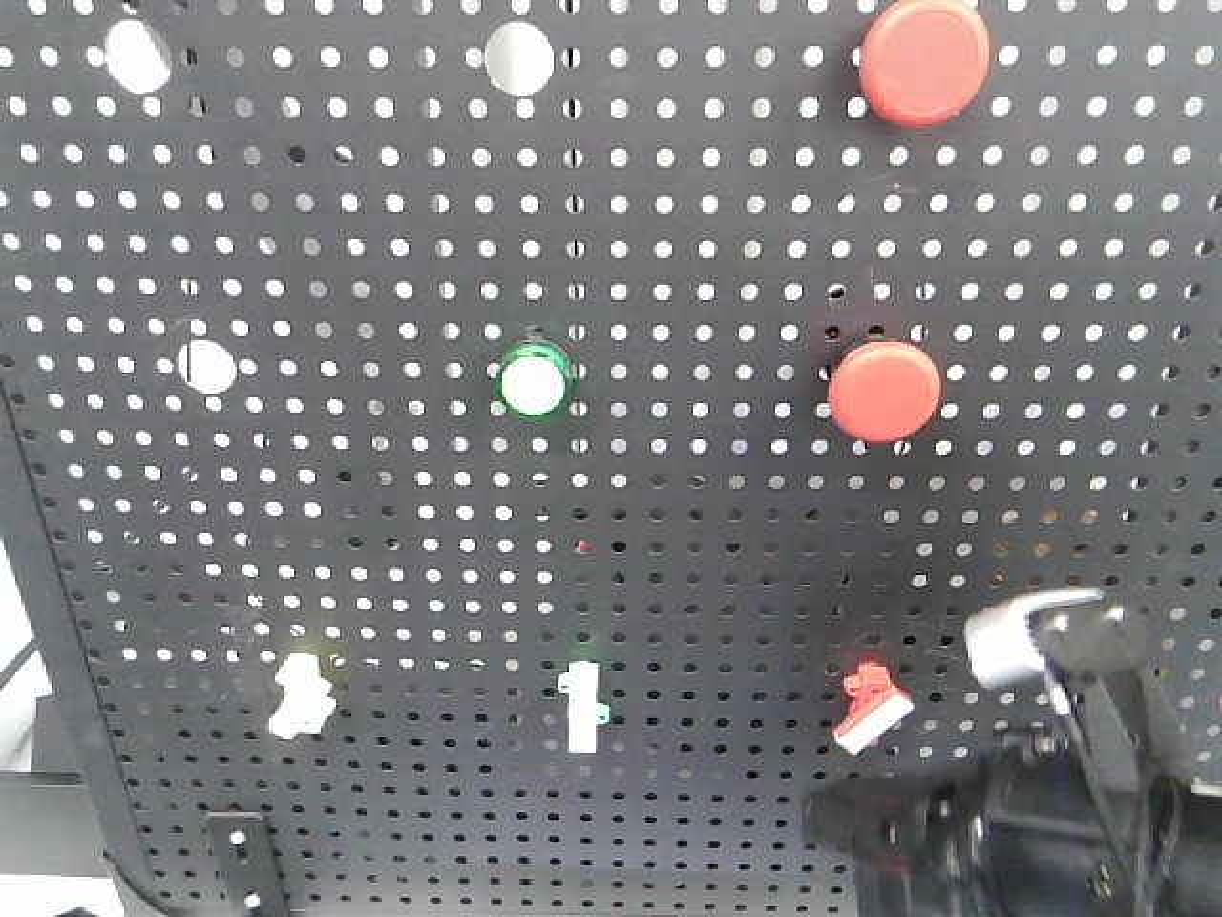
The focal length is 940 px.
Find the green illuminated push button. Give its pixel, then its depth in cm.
(535, 379), 34.6 cm
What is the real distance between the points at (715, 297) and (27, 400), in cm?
27.4
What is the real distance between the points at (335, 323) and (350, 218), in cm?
4.0
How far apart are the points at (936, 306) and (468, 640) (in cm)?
23.9
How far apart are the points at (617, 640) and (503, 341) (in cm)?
14.5
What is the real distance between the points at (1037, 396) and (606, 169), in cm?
18.5
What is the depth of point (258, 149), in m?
0.327
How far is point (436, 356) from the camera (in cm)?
35.6
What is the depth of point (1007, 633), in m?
0.309
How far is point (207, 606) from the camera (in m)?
0.417
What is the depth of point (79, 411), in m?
0.375
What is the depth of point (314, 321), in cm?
35.1
